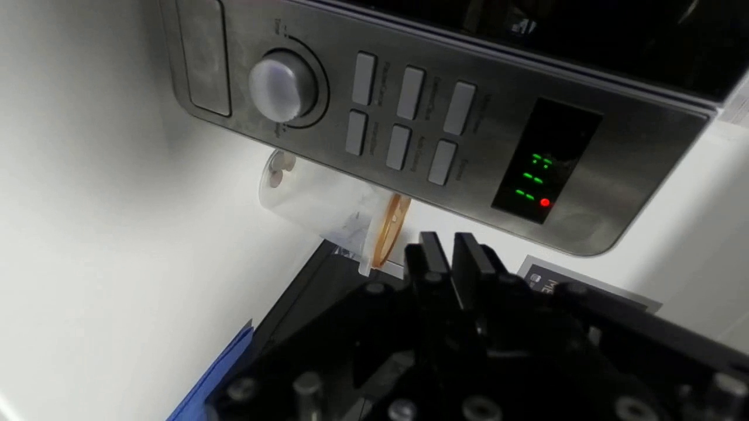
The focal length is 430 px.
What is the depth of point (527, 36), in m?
0.156
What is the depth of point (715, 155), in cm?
58.1
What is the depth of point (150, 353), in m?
0.354
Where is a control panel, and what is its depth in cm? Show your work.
Position in the image: (432, 133)
Endpoints: (168, 51), (660, 183)
Apparent size = √((660 − 168)² + (183 − 51)²) = 509 px
Physical size ≈ 24.0 cm
Distance from the camera = focal length × physical size / apparent size = 430 × 24.0 / 509 = 20.3 cm
